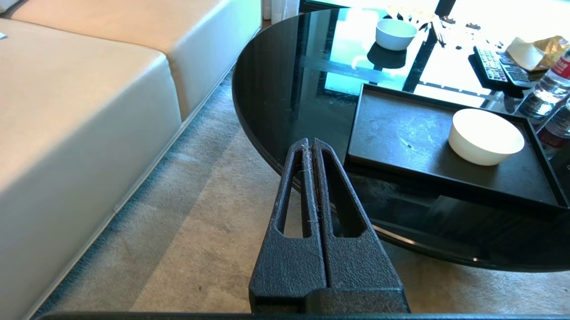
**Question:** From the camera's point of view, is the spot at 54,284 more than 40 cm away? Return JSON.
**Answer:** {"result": true}

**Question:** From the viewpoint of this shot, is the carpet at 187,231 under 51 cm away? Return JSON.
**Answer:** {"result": false}

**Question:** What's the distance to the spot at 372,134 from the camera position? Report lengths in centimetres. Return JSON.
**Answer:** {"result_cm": 56.1}

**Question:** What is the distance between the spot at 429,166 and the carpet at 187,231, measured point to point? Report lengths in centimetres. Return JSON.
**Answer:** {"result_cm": 70.0}

